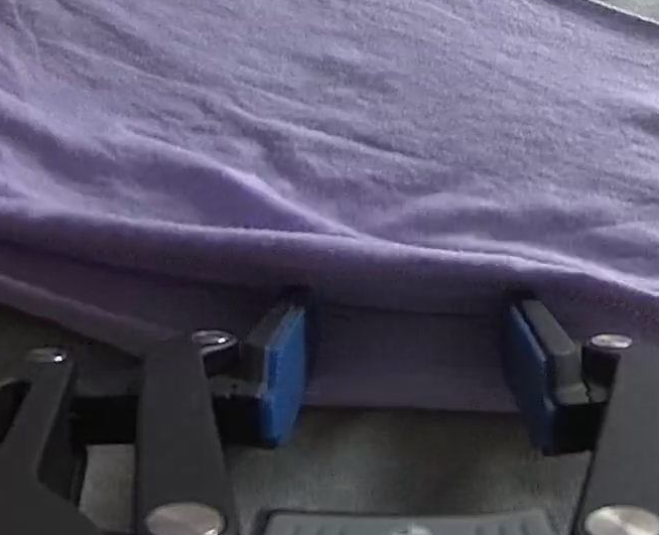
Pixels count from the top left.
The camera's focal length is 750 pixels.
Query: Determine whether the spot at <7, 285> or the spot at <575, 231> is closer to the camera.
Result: The spot at <7, 285>.
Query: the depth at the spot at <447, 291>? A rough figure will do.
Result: Approximately 0.14 m.
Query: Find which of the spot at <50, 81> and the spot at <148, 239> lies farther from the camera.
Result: The spot at <50, 81>.
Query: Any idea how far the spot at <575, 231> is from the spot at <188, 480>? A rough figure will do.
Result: Approximately 0.13 m.
